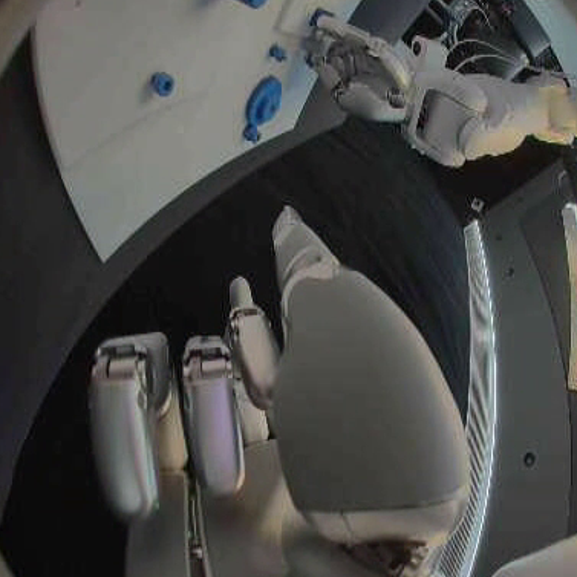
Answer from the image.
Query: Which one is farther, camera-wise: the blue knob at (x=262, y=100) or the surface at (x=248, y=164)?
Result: The surface at (x=248, y=164)
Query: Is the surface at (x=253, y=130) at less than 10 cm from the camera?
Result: No
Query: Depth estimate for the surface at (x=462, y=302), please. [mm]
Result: 1445 mm
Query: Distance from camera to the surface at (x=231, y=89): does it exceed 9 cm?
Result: Yes
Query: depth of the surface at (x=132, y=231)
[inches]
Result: 7.8 in
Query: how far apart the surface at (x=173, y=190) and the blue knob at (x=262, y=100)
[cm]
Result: 14.5 cm
